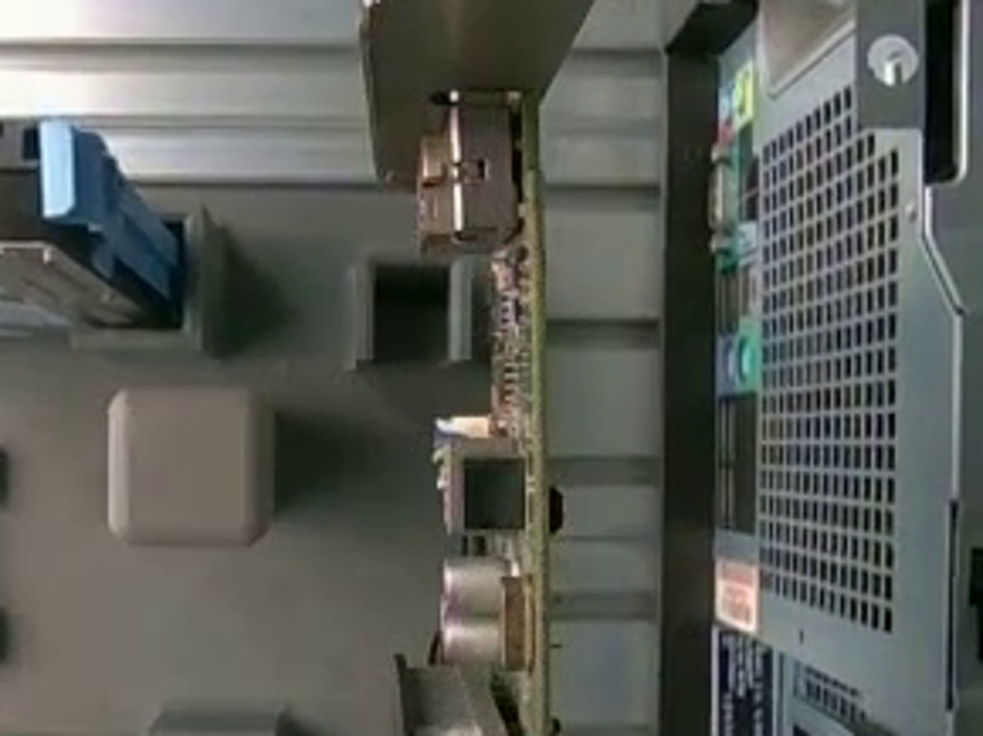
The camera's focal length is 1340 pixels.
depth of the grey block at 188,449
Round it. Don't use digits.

twenty-four centimetres

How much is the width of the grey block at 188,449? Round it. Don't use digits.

three centimetres

